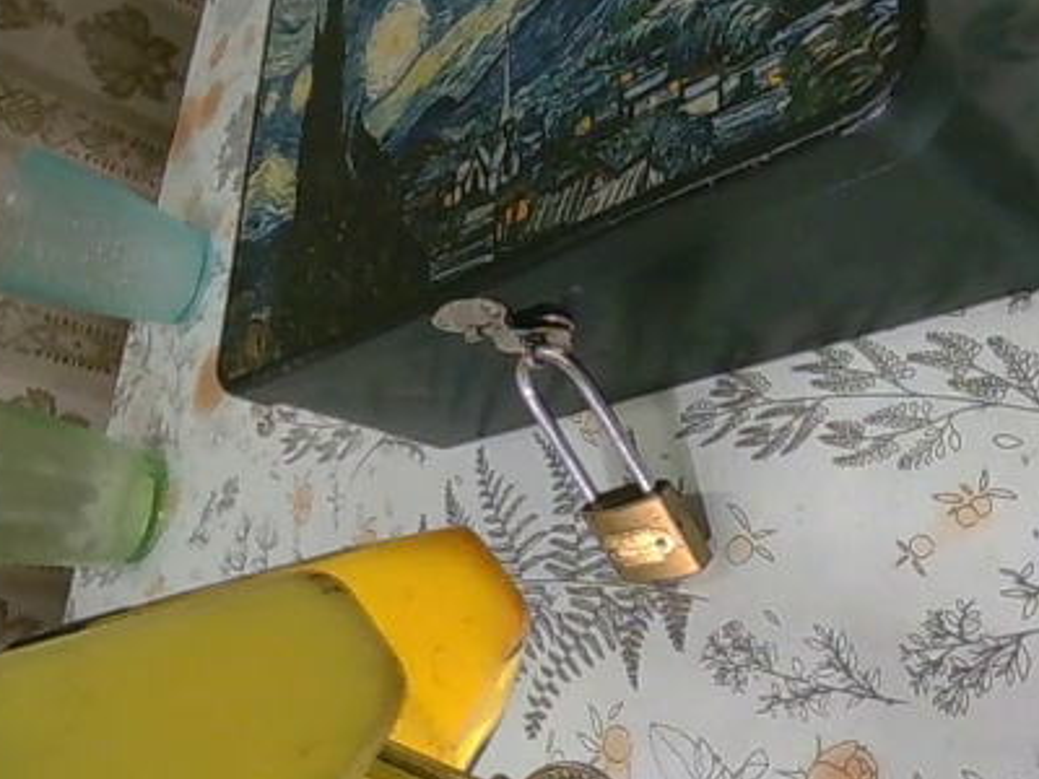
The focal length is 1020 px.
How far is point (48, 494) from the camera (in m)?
0.496
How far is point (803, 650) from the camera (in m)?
0.253
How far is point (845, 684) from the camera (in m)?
0.243
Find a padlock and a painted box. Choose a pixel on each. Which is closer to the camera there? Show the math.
Padlock: at (645, 528), depth: about 27.0 cm
Painted box: at (731, 115), depth: about 18.7 cm
Comparison: 18.7 < 27.0
Answer: painted box
